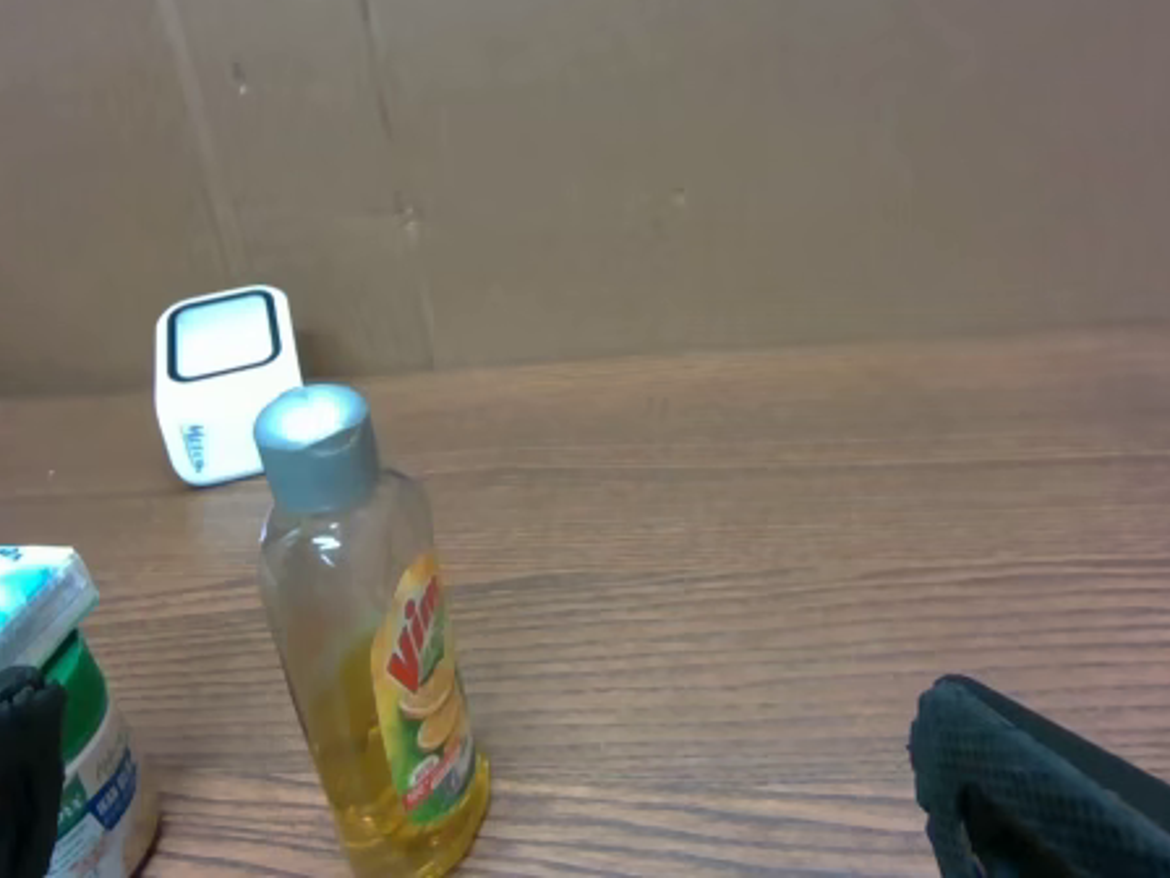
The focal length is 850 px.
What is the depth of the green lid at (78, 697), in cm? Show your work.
Physical span ~ 3.3 cm
Edges: (65, 638), (88, 740)
Span in the image = sqrt((88 - 65)**2 + (740 - 638)**2) = 105 px
Depth = focal length * physical span / span in the image = 850 * 3.3 / 105 = 26.7 cm
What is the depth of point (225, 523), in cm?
49.1
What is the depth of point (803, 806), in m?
0.278
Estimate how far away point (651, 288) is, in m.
0.602
